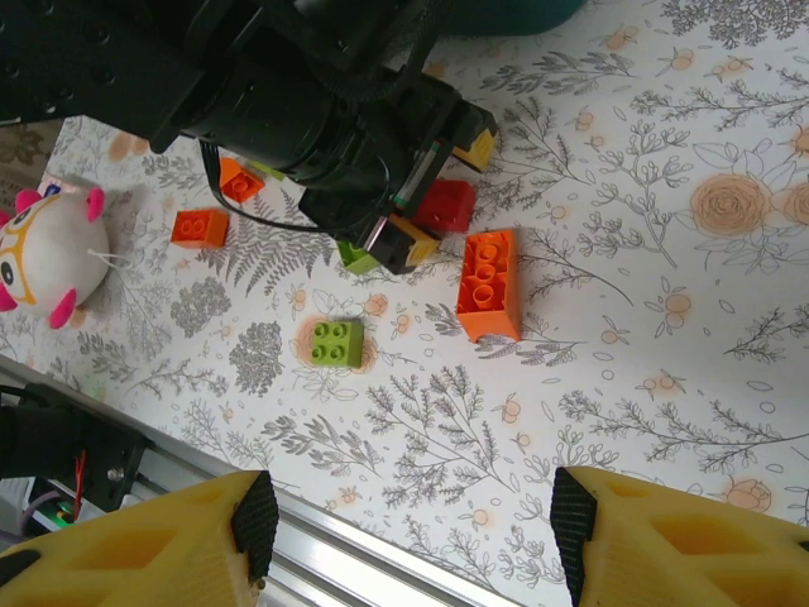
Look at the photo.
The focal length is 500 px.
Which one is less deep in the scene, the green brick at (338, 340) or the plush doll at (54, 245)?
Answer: the green brick
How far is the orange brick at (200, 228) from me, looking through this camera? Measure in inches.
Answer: 17.7 in
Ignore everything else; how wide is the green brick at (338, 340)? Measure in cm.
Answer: 3.6 cm
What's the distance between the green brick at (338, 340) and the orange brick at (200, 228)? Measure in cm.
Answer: 19.4 cm
